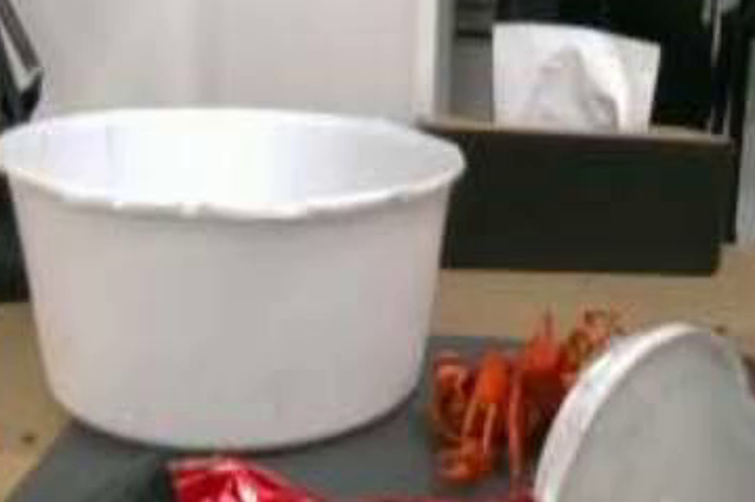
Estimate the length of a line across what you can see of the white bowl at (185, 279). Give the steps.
True span ≈ 18.0 cm
Opposite edges: (30, 279), (434, 279)
Span in pixels = 434 - 30 = 404 px
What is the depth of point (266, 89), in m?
0.79
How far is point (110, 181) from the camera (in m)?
0.57
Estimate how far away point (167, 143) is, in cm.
58.8
